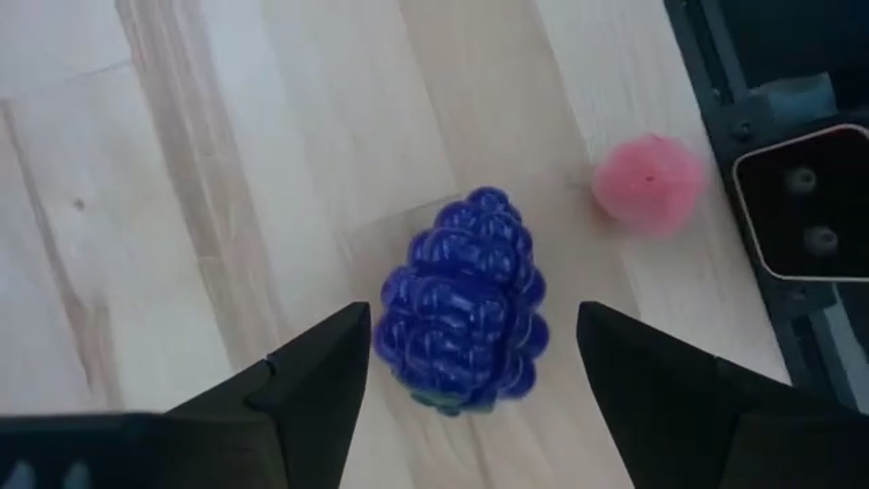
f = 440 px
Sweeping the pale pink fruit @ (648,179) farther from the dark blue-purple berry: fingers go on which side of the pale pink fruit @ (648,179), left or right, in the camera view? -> left
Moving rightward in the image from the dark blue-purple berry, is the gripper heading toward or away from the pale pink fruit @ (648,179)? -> toward
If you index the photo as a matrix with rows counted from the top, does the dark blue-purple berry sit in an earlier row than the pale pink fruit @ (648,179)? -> no
